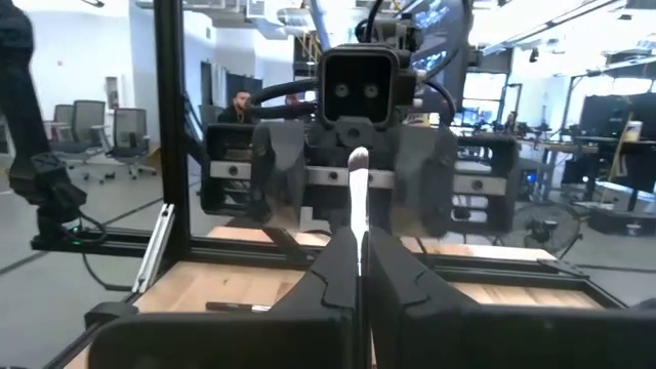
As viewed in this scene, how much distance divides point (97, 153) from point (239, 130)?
199.23 inches

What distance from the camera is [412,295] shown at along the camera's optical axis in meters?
0.06

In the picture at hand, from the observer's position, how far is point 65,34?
4.32 meters

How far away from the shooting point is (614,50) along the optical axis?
13.696ft

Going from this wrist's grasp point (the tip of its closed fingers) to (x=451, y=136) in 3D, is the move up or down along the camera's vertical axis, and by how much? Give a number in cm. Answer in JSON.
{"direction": "up", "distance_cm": 4.4}

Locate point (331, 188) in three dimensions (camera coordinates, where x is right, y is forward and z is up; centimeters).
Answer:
(0.4, 19.7, -0.1)

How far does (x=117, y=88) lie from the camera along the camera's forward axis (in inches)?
185.70

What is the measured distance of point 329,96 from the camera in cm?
21.0

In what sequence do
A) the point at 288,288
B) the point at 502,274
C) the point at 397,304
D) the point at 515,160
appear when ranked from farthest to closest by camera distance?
the point at 502,274 → the point at 288,288 → the point at 515,160 → the point at 397,304

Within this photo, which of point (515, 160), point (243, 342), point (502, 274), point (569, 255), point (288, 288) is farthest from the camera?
point (569, 255)

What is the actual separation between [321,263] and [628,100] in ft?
15.95

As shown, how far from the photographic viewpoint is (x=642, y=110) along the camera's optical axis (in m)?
3.48

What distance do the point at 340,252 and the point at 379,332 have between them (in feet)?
0.07

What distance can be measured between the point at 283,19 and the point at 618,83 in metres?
4.53

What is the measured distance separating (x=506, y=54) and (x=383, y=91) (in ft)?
17.56

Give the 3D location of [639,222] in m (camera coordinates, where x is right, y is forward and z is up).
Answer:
(3.181, 3.340, -0.370)

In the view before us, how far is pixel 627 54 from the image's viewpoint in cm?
414.3

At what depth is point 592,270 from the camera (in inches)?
101.60

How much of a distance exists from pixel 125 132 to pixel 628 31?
662.9cm

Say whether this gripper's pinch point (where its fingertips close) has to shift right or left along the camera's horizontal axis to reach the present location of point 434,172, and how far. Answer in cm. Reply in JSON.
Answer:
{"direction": "right", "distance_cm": 4.4}

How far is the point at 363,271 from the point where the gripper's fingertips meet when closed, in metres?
0.02

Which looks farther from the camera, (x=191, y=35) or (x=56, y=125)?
(x=191, y=35)

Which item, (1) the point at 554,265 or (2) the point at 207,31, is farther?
(2) the point at 207,31

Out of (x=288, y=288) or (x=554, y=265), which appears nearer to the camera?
(x=288, y=288)

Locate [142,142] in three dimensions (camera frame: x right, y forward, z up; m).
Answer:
(-2.570, 4.669, 0.612)

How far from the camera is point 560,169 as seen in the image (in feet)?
13.14

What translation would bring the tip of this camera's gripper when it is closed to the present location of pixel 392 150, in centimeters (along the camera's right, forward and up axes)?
(2.9, 9.0, 4.0)
